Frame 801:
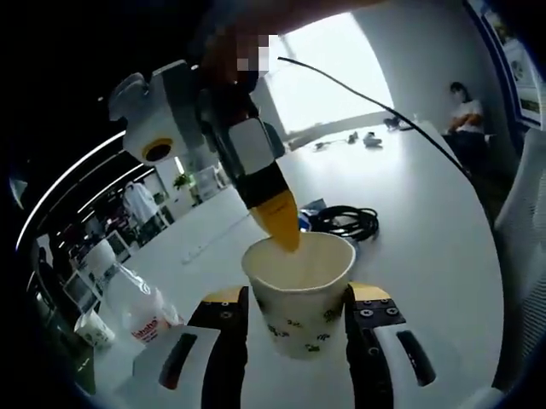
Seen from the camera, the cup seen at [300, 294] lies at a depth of 7.8 centimetres.
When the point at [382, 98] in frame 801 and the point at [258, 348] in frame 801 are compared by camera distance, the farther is the point at [382, 98] in frame 801.
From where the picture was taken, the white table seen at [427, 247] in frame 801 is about 18.9 centimetres away.
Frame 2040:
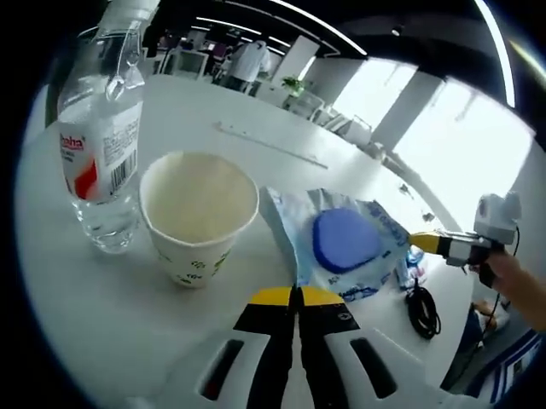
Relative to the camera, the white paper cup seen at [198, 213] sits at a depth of 12.7 centimetres.
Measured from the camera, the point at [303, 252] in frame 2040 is 18.9 centimetres away.
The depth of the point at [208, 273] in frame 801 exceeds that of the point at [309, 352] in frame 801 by 22.8 centimetres.
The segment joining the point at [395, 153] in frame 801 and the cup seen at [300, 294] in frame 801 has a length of 66.7 centimetres.
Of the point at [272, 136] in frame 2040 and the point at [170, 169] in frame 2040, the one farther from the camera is the point at [272, 136] in frame 2040.
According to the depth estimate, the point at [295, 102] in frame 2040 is 273.0 centimetres from the camera.
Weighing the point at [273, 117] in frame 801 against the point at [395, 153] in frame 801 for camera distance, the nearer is the point at [395, 153] in frame 801.
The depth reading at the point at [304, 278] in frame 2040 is 16.1 centimetres.
